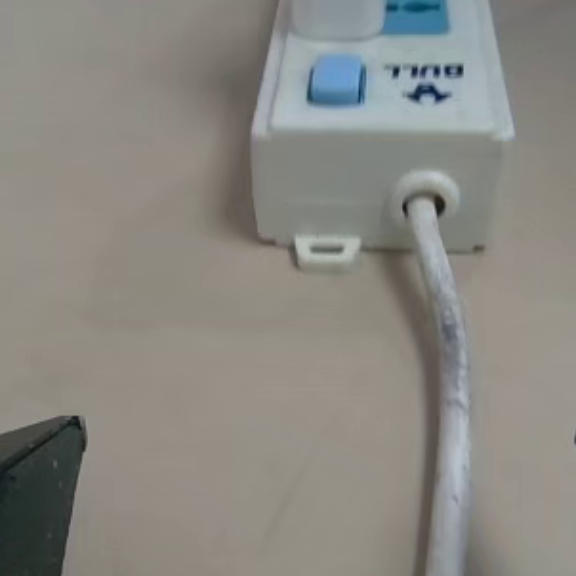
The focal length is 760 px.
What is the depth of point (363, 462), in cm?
14.4
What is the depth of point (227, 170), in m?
0.208
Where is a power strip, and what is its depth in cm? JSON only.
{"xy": [391, 117], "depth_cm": 16.0}
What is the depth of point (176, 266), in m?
0.185
